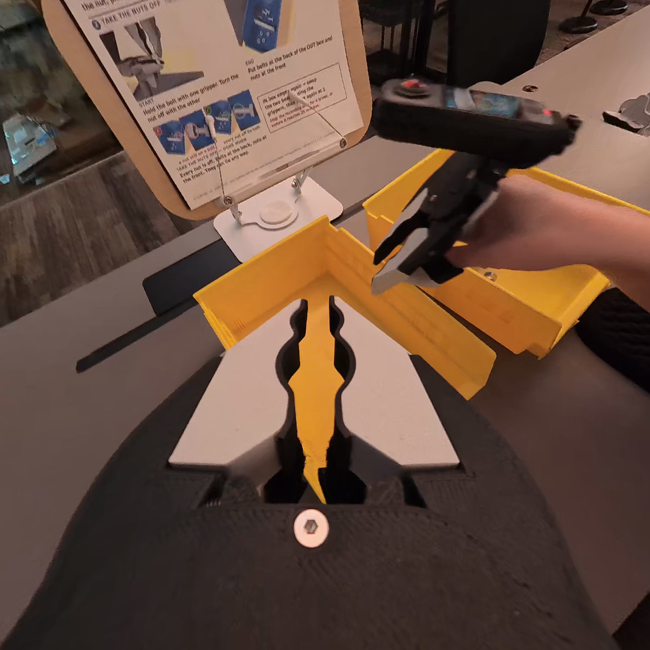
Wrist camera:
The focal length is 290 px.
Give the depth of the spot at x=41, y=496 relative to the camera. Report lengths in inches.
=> 14.1 in
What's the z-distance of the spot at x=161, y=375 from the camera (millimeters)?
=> 425 mm
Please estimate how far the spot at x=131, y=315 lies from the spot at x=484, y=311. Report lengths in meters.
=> 0.545 m
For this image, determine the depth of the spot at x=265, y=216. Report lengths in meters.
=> 0.556 m
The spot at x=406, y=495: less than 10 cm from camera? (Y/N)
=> Y
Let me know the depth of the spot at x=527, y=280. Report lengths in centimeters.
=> 44.0 cm
